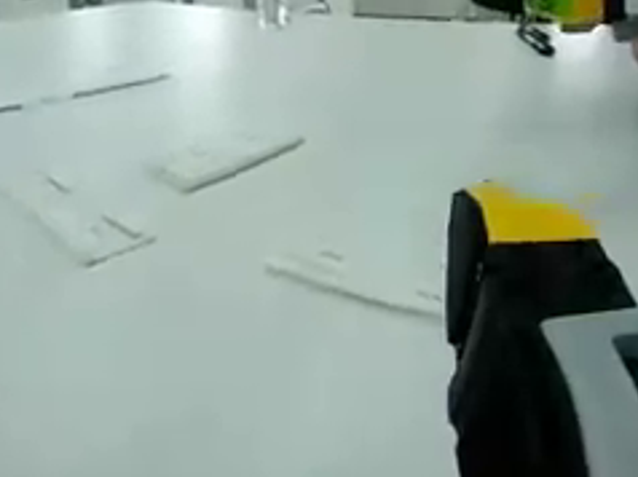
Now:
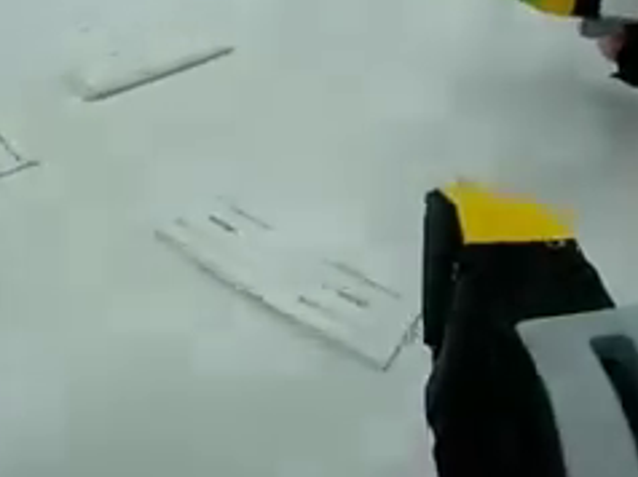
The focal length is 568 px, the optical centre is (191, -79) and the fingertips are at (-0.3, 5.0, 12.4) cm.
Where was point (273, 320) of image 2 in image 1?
[398, 316]
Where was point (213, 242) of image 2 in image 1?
[326, 270]
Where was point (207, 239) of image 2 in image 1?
[321, 269]
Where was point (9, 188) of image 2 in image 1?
[132, 261]
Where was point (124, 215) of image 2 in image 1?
[237, 267]
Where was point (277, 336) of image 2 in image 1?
[402, 329]
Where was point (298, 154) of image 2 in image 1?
[383, 200]
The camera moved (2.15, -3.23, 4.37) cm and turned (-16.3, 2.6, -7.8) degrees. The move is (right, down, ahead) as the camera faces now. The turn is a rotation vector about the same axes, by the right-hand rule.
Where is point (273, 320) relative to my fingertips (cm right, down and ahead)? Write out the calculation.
Match in image 1: (398, 316)
Lens distortion: too large to triangulate
Depth by eye ≈ 15.5 cm
Right of the camera ≈ 2.7 cm
Down from the camera ≈ 13.4 cm
From the fingertips = (right, down, depth) - fingertips = (2.7, 13.4, 15.5) - (-0.3, 5.0, 12.4) = (3.0, 8.4, 3.1) cm
Between the fingers? no
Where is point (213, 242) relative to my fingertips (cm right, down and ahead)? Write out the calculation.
Match in image 1: (326, 270)
Lens distortion: too large to triangulate
Depth by eye ≈ 19.2 cm
Right of the camera ≈ 0.8 cm
Down from the camera ≈ 12.3 cm
From the fingertips = (right, down, depth) - fingertips = (0.8, 12.3, 19.2) - (-0.3, 5.0, 12.4) = (1.1, 7.3, 6.8) cm
Between the fingers? no
